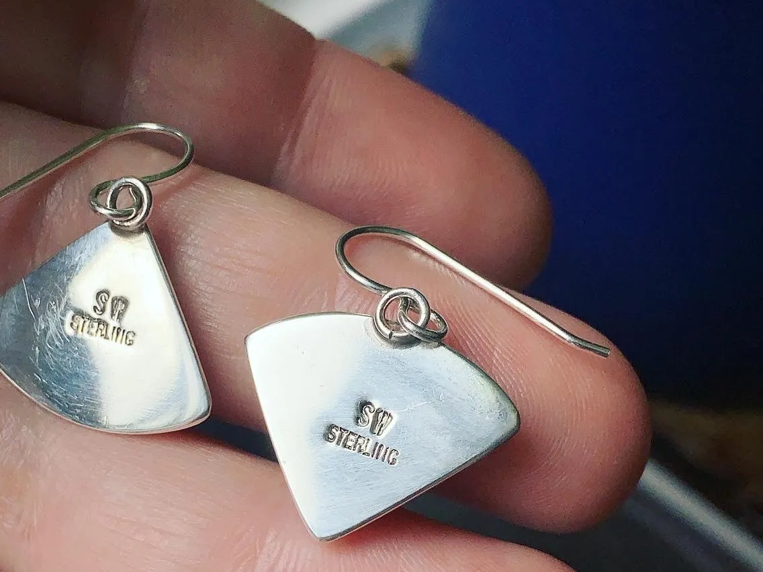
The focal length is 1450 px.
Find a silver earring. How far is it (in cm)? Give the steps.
Pixel: (379, 397)
Endpoints: (281, 467), (521, 302)
Apparent size = √((521 - 281)² + (467 - 302)²) = 291 px
Actual size ≈ 2.5 cm
Depth = focal length · actual size / apparent size = 1450 · 2.5 / 291 = 12.5 cm
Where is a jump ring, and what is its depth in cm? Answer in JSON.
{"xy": [123, 213], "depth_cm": 12.8}
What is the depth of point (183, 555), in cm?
12.2
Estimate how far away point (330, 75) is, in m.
0.138
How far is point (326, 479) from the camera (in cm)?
12.2
